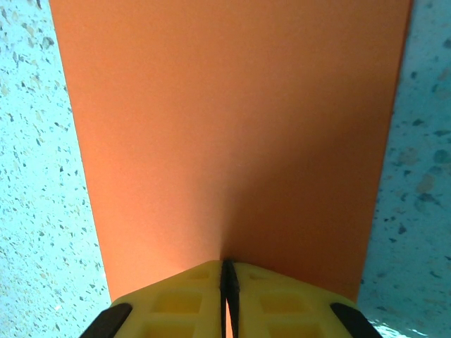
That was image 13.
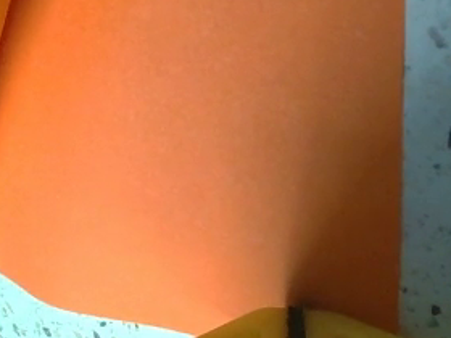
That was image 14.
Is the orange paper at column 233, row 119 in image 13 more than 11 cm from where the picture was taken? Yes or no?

No.

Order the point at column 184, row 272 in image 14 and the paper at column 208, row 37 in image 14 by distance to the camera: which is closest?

The paper at column 208, row 37 in image 14.

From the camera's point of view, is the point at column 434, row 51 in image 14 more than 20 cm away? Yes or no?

No.

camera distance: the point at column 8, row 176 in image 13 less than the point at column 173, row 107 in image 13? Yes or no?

No.

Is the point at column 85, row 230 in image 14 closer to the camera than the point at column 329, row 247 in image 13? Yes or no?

No.

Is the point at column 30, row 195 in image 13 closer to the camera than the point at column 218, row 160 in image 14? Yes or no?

No.

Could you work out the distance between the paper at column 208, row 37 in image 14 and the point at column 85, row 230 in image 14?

4.9 cm.

